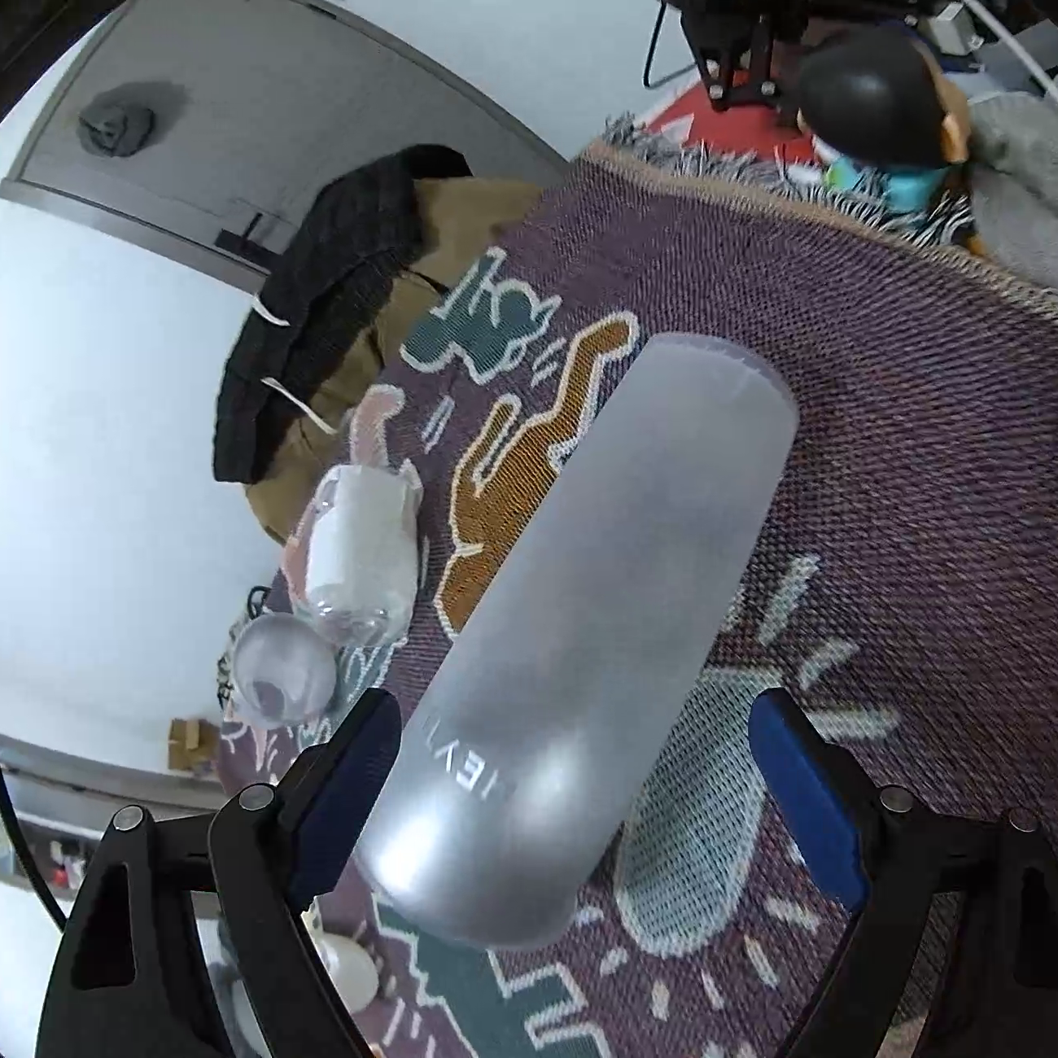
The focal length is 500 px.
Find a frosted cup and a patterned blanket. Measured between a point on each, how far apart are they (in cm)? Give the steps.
Frosted cup: at (537, 732), depth ≈ 11.6 cm
Patterned blanket: at (976, 585), depth ≈ 10.3 cm
Offset in the image plane ≈ 12.2 cm
Depth offset = 11.6 - 10.3 = 1.3 cm
Straight-line distance = sqrt(offset in the image plane^2 + depth offset^2) = sqrt(12.2^2 + 1.3^2) = 12.3 cm
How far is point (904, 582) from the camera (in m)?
0.119
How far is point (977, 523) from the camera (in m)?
0.105
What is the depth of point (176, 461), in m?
1.287
